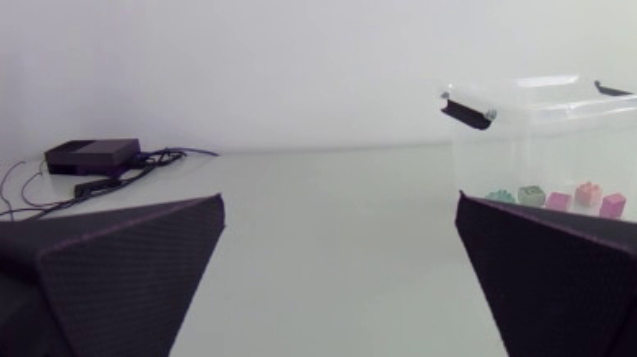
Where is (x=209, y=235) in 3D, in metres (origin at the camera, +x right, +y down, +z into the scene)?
(-0.030, 0.017, 0.099)

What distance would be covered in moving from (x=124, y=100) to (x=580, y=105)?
91.6cm

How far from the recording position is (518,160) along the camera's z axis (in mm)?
324

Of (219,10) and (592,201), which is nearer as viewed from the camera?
(592,201)

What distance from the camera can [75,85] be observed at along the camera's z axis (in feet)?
2.676

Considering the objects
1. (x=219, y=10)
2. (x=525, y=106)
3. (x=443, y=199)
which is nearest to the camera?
(x=525, y=106)

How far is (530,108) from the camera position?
0.291 metres

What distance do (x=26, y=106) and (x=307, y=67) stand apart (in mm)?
876

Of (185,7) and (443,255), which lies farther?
(185,7)

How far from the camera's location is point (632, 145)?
32.9 centimetres

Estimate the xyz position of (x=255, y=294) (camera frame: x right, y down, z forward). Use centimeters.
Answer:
(-6.6, 12.4, 37.7)

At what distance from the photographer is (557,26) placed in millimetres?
663

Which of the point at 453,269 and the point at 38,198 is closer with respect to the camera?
the point at 453,269

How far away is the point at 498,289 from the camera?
0.083 metres

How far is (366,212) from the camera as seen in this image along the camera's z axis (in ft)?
1.744

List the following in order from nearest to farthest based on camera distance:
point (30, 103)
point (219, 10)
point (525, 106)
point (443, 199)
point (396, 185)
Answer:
point (525, 106) → point (443, 199) → point (396, 185) → point (219, 10) → point (30, 103)

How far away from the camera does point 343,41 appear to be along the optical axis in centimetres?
72.6

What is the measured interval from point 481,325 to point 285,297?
0.632 feet

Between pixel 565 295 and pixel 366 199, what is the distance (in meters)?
0.516

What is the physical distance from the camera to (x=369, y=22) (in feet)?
2.315

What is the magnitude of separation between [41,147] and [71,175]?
30.9 cm

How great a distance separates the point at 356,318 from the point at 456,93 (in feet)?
1.018

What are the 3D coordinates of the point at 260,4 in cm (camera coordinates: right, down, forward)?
(-12.7, -36.2, 70.8)
